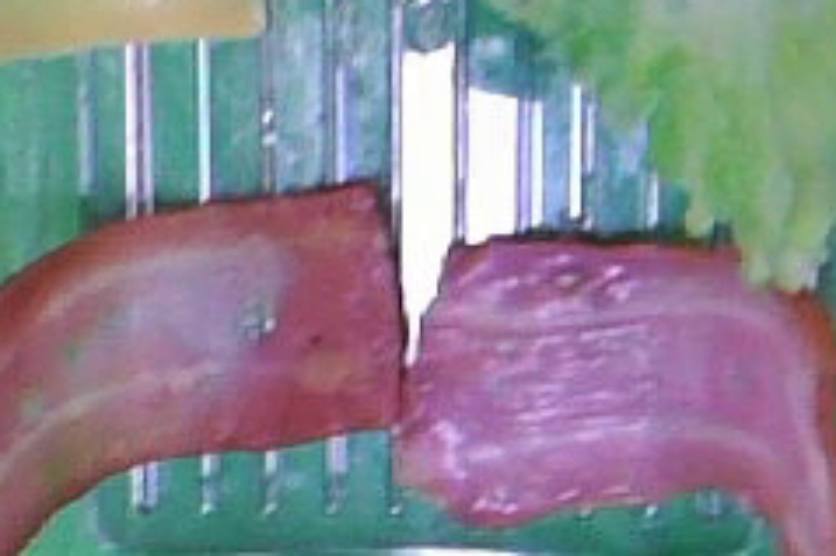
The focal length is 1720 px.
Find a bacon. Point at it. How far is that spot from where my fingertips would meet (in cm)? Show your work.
Where the fingertips would meet: at (650, 497), depth: about 12.1 cm
Bacon: at (204, 330), depth: about 29.4 cm
Forward = object depth - fingertip depth = 29.4 - 12.1 = 17.3 cm
Right of the fingertips: about -7.6 cm
Down from the fingertips: about 1.7 cm
Distance = sqrt(forward^2 + right^2 + down^2) = sqrt(17.3^2 + (-7.6)^2 + 1.7^2) = 19.0 cm
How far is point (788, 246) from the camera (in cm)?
23.8
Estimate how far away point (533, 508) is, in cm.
29.4
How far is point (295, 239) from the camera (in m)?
0.292
